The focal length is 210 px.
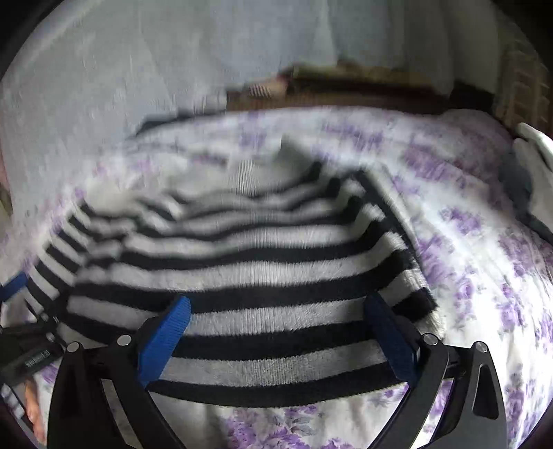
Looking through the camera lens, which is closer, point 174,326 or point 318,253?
point 174,326

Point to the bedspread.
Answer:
(484,242)

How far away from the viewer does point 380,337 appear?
82 millimetres

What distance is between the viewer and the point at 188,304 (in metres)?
0.10

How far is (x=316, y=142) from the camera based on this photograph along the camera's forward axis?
249 millimetres

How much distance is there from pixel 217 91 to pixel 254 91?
9.9cm

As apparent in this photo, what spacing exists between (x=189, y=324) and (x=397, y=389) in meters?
0.11

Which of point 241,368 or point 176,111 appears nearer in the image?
point 241,368

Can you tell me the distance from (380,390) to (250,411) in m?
0.06

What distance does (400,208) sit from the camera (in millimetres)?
144

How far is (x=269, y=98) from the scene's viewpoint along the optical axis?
18.64 inches

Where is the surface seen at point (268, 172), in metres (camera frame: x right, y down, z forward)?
(-0.010, -0.066, 0.216)

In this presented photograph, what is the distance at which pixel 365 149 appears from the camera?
0.24 m

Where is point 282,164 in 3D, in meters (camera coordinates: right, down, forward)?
(0.005, -0.074, 0.215)

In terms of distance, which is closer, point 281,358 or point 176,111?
point 281,358

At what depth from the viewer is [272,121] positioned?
11.82 inches

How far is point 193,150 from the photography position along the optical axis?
29.9cm

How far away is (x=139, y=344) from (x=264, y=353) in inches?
2.25
